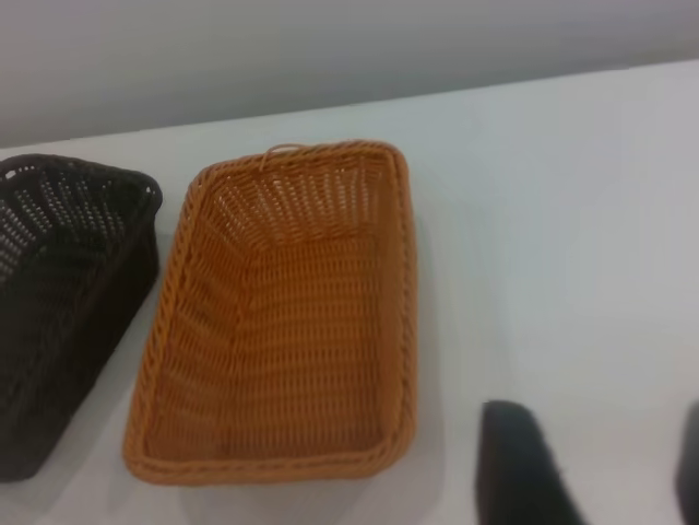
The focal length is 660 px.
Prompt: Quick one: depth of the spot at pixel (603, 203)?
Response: 0.583 meters

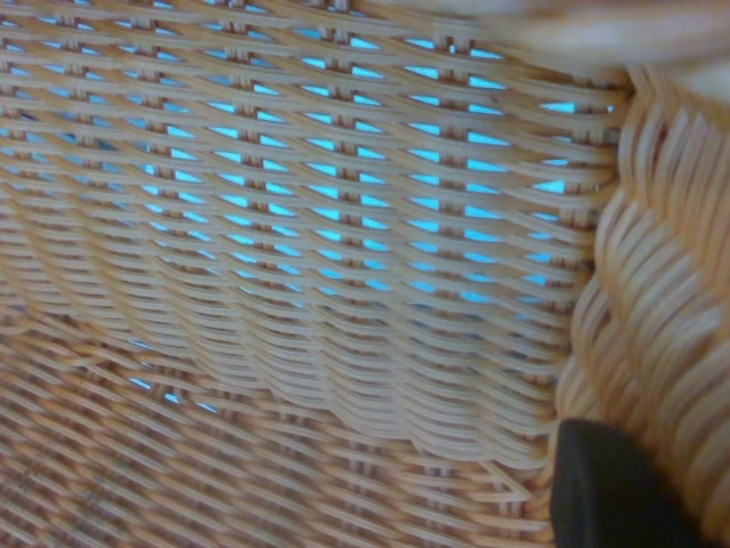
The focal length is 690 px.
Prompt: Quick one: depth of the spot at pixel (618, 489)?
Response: 0.097 meters

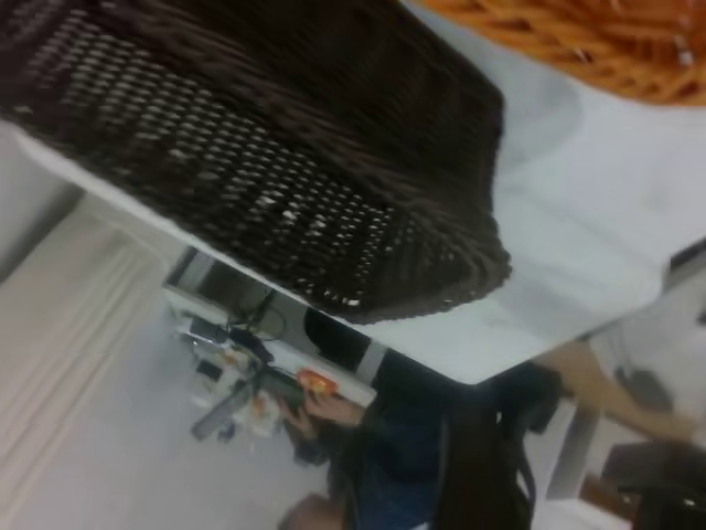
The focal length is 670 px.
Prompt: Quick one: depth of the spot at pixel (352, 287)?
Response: 0.440 meters

